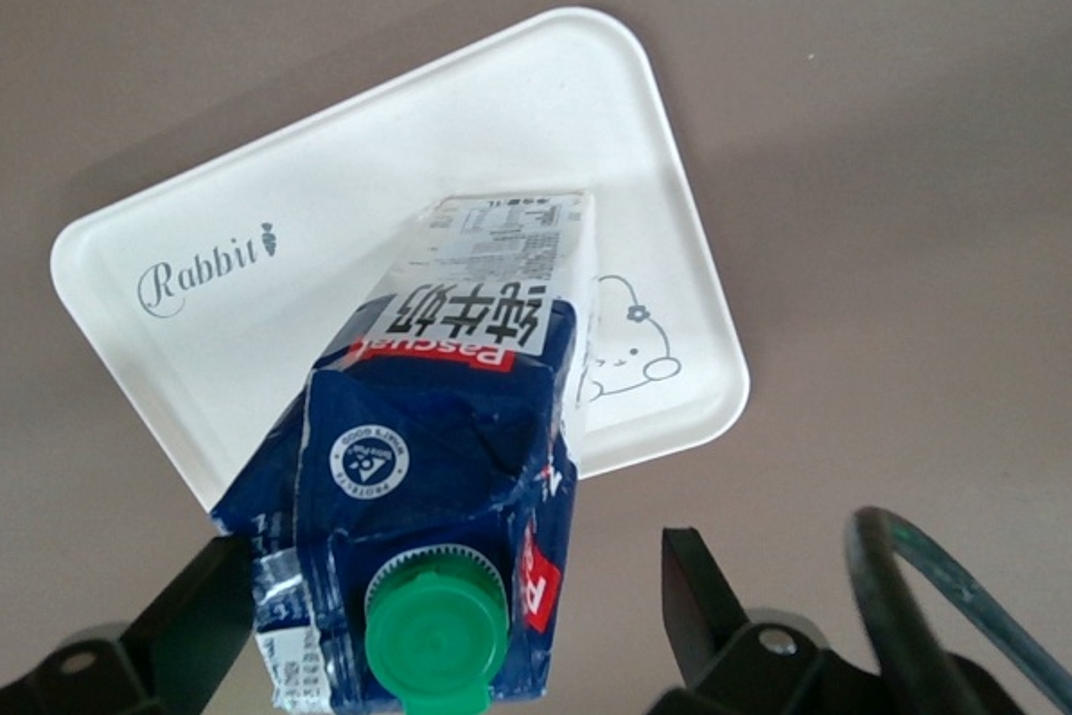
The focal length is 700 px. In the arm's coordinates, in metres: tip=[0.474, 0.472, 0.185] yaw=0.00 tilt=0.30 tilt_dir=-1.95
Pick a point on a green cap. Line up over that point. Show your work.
Green cap: pixel (437, 633)
Spot straight below the gripper: (457, 541)
Error right in the image ≈ 0.003 m
Error up in the image ≈ 0.013 m (as if seen from straight overhead; perspective puts the point's pixel below the landing spot)
Image right, in the arm's axes = (cos(yaw), sin(yaw)) = (cos(0.00), sin(0.00)) = (1.000, 0.000)
Image up, in the arm's axes = (-sin(yaw), cos(yaw)) = (0.000, 1.000)
Move = error right * image right + error up * image up = 0.003 * (1.000, 0.000) + 0.013 * (0.000, 1.000) = (0.003, 0.013) m
Target = tip + move = (0.474, 0.472) + (0.003, 0.013) = (0.477, 0.485) m
Length of the move = sqrt(0.003^2 + 0.013^2) = 0.013 m
Lined up to begin with (within 0.02 m)? 0.013 < 0.02, so yes
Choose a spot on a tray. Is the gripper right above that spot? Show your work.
Tray: pixel (286, 230)
Spot straight below the gripper: (457, 541)
Error right in the image ≈ -0.112 m
Error up in the image ≈ 0.017 m
Image right, in the arm's axes = (cos(yaw), sin(yaw)) = (cos(0.00), sin(0.00)) = (1.000, 0.000)
Image up, in the arm's axes = (-sin(yaw), cos(yaw)) = (0.000, 1.000)
Move = error right * image right + error up * image up = -0.112 * (1.000, 0.000) + 0.017 * (0.000, 1.000) = (-0.112, 0.017) m
Target = tip + move = (0.474, 0.472) + (-0.112, 0.017) = (0.362, 0.489) m
Length of the move = sqrt((-0.112)^2 + 0.017^2) = 0.113 m
Lined up (within 0.02 m)? 0.113 >= 0.02, so no
